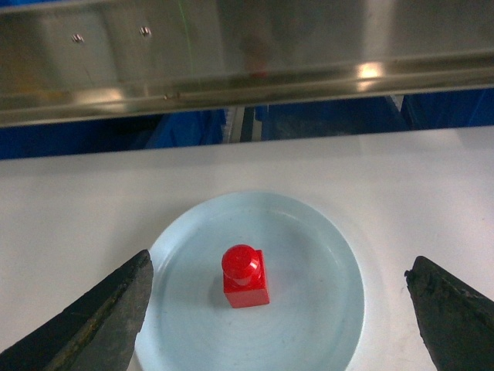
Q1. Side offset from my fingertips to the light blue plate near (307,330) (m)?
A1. Right by 0.033 metres

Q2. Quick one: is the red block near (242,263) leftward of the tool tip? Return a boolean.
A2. True

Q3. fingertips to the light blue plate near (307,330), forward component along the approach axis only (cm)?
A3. About 7.8 centimetres

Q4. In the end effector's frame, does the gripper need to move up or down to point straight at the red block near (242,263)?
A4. Down

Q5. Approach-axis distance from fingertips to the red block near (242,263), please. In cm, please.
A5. About 9.0 centimetres

